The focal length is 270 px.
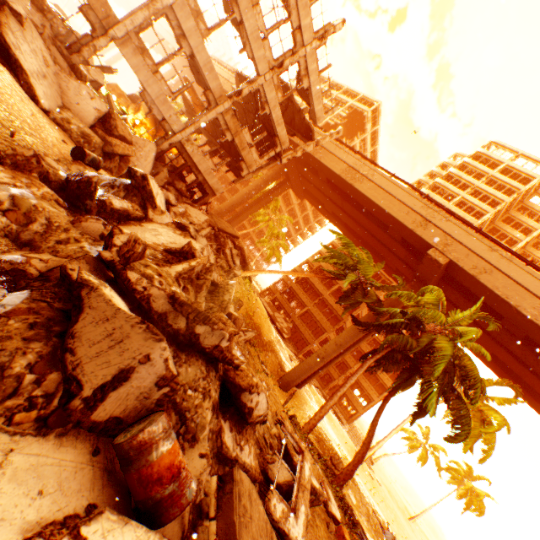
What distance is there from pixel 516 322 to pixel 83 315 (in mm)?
26270

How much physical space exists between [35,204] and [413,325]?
18338mm

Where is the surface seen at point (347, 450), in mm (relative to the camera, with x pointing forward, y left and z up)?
(26984, -7716, -18088)

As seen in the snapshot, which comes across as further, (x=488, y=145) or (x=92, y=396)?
(x=488, y=145)

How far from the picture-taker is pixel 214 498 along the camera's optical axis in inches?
132

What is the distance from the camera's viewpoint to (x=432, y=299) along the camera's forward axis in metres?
15.7

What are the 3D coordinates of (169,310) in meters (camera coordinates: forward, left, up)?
(4.63, 1.73, -0.70)

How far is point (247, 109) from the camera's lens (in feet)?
71.1

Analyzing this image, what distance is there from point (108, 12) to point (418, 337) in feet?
69.6

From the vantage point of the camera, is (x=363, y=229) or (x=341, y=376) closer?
(x=363, y=229)

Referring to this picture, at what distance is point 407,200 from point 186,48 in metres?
20.9

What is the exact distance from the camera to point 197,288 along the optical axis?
6.80 m

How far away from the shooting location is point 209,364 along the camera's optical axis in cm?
502

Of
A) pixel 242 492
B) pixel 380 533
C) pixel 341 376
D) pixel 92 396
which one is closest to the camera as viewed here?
pixel 92 396

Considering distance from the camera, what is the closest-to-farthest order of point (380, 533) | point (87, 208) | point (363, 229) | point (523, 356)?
point (87, 208)
point (380, 533)
point (523, 356)
point (363, 229)

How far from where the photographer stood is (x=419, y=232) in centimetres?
2352

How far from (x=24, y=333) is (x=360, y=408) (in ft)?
156

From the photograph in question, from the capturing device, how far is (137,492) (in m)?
2.58

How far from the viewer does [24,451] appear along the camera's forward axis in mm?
2436

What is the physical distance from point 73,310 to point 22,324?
61 cm

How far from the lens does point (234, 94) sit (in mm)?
15945

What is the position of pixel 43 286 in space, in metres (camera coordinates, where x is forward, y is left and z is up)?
(3.84, 3.22, -0.23)
